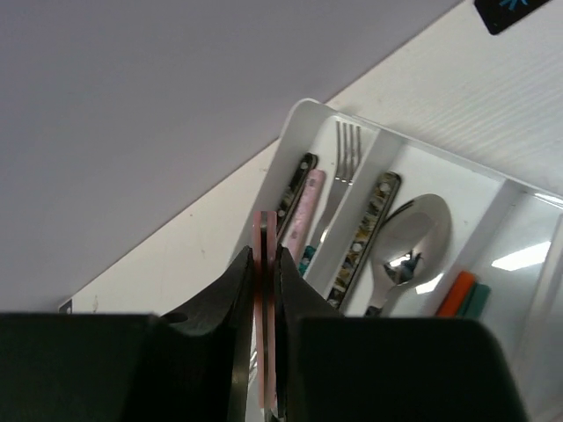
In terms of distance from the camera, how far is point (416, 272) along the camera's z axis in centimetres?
21.7

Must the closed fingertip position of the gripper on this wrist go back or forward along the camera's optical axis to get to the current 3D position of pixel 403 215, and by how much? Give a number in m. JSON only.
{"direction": "forward", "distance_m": 0.079}

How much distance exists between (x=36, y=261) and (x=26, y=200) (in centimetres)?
23.2

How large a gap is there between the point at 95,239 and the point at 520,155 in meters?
0.513

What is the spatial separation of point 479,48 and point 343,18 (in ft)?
0.290

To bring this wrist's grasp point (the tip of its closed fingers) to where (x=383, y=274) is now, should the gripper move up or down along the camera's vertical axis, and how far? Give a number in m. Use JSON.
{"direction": "down", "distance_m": 0.023}

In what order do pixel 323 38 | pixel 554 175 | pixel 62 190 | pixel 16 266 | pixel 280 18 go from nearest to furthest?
pixel 554 175 < pixel 280 18 < pixel 323 38 < pixel 62 190 < pixel 16 266

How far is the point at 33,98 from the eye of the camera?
0.238 meters

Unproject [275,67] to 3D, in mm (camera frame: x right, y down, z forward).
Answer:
(-4, -110, 254)

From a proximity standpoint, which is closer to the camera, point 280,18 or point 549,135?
point 549,135

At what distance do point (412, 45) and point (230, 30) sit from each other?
0.130 m

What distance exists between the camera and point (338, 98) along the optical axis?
0.286m

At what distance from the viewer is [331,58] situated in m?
0.255

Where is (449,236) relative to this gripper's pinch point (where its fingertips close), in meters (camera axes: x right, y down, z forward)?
(0.107, -0.005, 0.058)

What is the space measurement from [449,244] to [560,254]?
0.172 feet

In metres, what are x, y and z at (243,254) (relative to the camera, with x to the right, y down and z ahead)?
(-0.015, 0.015, 0.133)

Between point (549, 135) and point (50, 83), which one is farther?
point (50, 83)

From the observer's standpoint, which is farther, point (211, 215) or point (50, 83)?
point (211, 215)

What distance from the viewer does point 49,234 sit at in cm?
45.0

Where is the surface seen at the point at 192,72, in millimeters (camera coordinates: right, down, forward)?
(-64, -102, 244)

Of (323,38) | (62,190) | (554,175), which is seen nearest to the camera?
(554,175)

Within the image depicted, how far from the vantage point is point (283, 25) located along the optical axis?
0.222 meters

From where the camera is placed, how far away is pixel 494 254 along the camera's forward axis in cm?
19.1

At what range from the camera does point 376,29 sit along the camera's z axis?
23.8cm

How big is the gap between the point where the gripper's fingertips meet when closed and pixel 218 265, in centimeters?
24.5

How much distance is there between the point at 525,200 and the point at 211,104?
0.226m

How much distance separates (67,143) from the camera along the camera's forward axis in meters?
0.289
